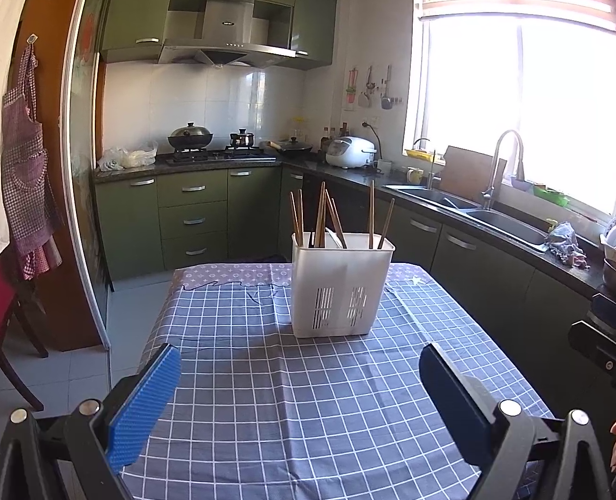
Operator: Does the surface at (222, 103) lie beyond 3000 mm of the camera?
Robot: No.
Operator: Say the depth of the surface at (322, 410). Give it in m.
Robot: Around 0.319 m.
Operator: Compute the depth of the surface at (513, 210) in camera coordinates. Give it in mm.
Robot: Around 1193 mm.
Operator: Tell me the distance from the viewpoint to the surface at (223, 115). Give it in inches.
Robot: Around 82.7 in.
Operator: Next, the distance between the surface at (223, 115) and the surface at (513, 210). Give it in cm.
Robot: Around 212.4 cm.
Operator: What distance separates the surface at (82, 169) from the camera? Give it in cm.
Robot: Around 114.1 cm.
